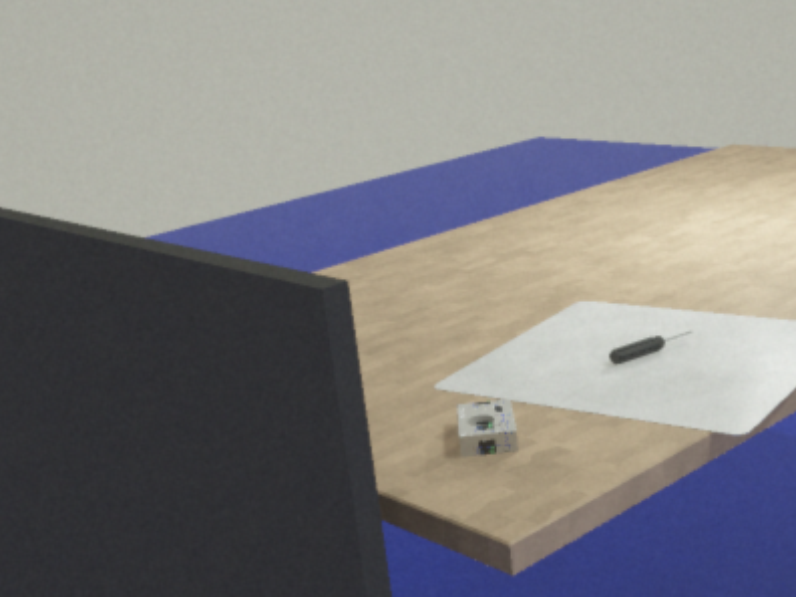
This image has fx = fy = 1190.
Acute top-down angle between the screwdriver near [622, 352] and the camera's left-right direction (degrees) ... 30
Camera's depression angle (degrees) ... 16
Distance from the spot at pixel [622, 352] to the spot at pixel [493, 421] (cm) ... 20.8
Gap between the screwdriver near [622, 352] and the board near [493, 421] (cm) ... 15.8
